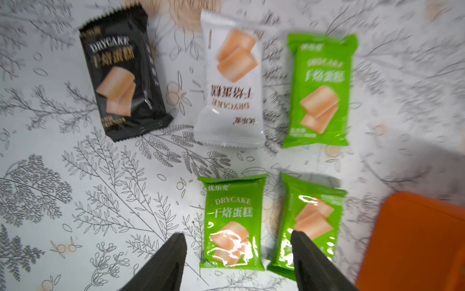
| the green packet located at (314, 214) ahead of fingertips along the tool axis (centimeters) | 2.9 |
| the green packet left-right relation to gripper | right |
